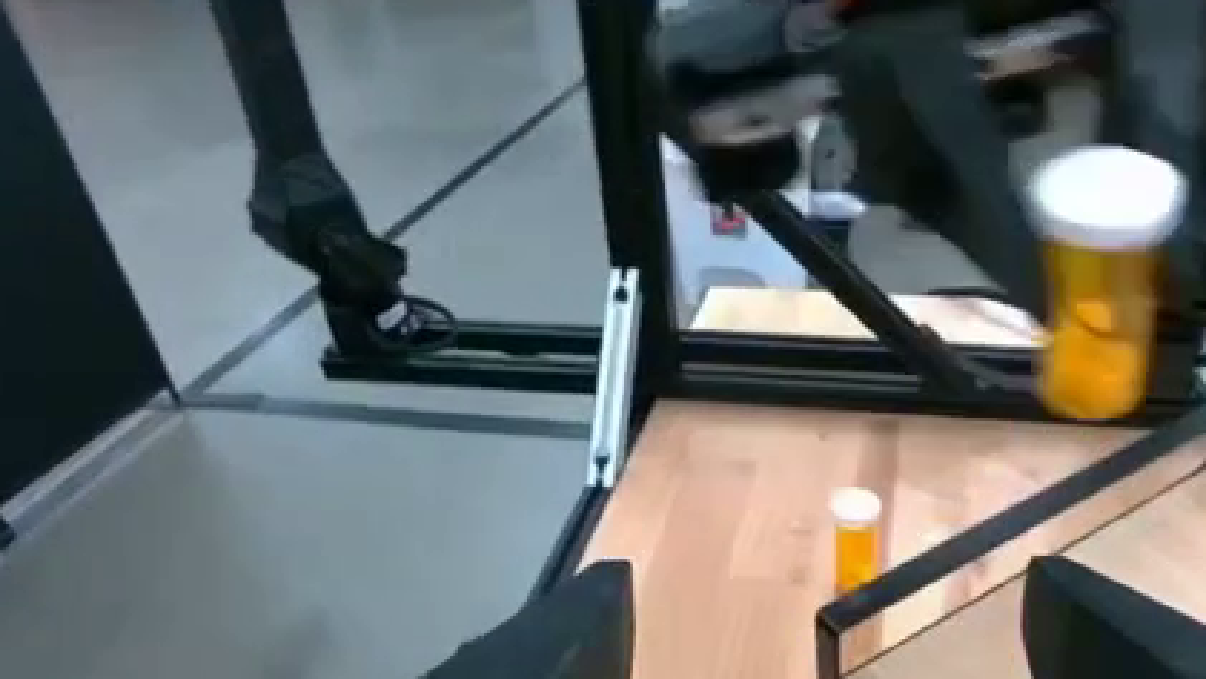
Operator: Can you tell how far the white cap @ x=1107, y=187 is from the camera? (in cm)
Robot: around 18.4 cm
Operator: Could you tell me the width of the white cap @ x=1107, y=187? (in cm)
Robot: around 2.9 cm
